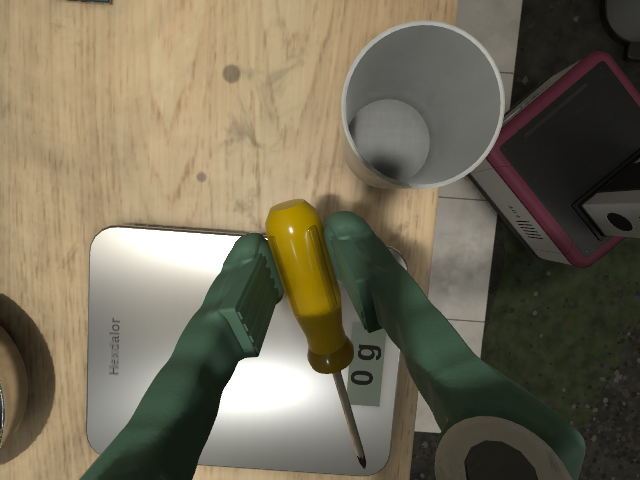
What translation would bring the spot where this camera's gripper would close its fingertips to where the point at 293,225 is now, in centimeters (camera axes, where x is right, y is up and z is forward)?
(-0.3, 1.1, -1.9)

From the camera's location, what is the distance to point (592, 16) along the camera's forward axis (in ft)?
3.42

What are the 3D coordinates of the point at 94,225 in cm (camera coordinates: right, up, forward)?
(-16.5, 1.1, 24.6)

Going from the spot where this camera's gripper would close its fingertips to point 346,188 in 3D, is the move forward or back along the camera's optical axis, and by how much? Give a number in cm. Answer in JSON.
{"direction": "forward", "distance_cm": 10.8}

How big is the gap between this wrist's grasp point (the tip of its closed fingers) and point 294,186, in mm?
118

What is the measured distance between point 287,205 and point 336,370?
7.0 cm

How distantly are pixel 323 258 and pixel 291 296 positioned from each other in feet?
0.06

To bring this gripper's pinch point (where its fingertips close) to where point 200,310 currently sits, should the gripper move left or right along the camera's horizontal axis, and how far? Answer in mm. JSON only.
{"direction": "left", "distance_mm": 31}

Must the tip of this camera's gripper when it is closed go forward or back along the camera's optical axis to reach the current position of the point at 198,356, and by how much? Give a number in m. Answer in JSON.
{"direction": "back", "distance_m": 0.046}

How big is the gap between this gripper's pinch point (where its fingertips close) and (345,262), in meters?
0.03

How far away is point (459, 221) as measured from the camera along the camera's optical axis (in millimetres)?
1093

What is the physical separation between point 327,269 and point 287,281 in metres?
0.02

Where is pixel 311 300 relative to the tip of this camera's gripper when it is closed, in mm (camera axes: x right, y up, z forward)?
(3, -17, -10)

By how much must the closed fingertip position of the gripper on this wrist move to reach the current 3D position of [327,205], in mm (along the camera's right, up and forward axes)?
(12, 31, 109)

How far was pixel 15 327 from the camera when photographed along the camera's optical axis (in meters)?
0.25

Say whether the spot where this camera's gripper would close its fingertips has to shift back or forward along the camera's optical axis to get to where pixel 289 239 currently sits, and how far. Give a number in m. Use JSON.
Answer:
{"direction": "back", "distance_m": 0.018}

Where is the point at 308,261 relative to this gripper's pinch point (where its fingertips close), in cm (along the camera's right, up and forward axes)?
(0.2, -0.2, -1.5)

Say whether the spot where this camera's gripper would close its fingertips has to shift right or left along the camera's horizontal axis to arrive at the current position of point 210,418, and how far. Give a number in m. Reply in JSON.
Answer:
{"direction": "left", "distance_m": 0.022}

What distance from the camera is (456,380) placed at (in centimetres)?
6.4

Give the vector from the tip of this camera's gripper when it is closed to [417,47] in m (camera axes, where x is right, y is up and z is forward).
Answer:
(0.056, 0.104, 0.036)
